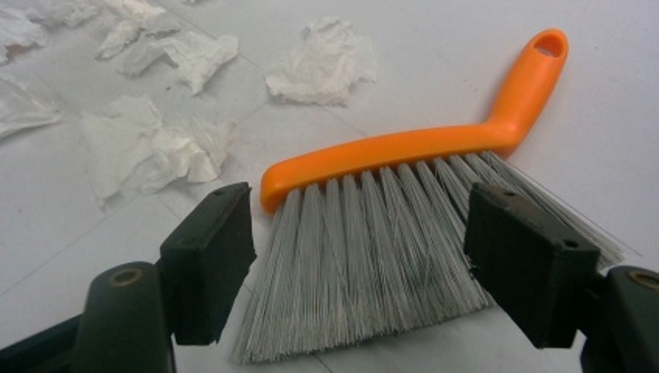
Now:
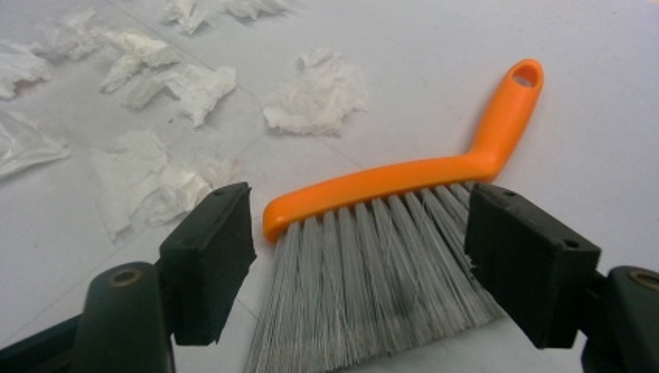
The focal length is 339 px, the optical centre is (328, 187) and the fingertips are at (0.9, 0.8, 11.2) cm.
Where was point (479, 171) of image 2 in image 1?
[498, 140]
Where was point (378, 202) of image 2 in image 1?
[386, 171]
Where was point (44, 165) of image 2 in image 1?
[33, 130]
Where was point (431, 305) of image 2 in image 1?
[443, 280]
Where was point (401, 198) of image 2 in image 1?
[412, 167]
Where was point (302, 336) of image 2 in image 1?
[299, 310]
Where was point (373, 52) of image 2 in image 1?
[384, 21]
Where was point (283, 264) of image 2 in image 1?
[281, 234]
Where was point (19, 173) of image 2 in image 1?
[6, 137]
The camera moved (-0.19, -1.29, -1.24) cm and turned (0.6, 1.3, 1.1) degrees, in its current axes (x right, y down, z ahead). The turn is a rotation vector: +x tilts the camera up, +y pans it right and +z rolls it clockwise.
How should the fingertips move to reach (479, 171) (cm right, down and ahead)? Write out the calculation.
Same point in image 1: (498, 140)
Lens distortion: small
Corrected for the turn = (498, 140) rotated by (-0.6, -1.3, -1.1) degrees = (487, 141)
Disparity in y = 141 - 171 = -30 px
Pixels from centre = 141 - 187 = -46 px
Depth = (focal length * move down - pixels from centre * move ahead) / disparity = (339 * (-1.29) - (-46) * (-1.24)) / (-30) = (-437.31 - 57.04) / (-30) = -494.35 / (-30) = 16.5 cm
Right of the camera = (x - centre x) * depth / focal length = (479 - 328) * 16.5 / 339 = 7.3 cm
Down from the camera = (y - centre y) * depth / focal length = (171 - 187) * 16.5 / 339 = -0.8 cm
From the fingertips = (right, down, depth) - fingertips = (7.3, -0.8, 16.5) - (0.9, 0.8, 11.2) = (6.4, -1.6, 5.3) cm
Between the fingers? no
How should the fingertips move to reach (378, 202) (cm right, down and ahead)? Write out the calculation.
Same point in image 1: (386, 171)
Lens distortion: small
Corrected for the turn = (386, 171) rotated by (-0.6, -1.3, -1.1) degrees = (378, 174)
Disparity in y = 174 - 202 = -28 px
Pixels from centre = 174 - 187 = -13 px
Depth = (focal length * move down - pixels from centre * move ahead) / disparity = (339 * (-1.29) - (-13) * (-1.24)) / (-28) = (-437.31 - 16.12) / (-28) = -453.43 / (-28) = 16.2 cm
Right of the camera = (x - centre x) * depth / focal length = (378 - 328) * 16.2 / 339 = 2.4 cm
Down from the camera = (y - centre y) * depth / focal length = (202 - 187) * 16.2 / 339 = 0.7 cm
From the fingertips = (right, down, depth) - fingertips = (2.4, 0.7, 16.2) - (0.9, 0.8, 11.2) = (1.5, -0.1, 5.0) cm
Between the fingers? no
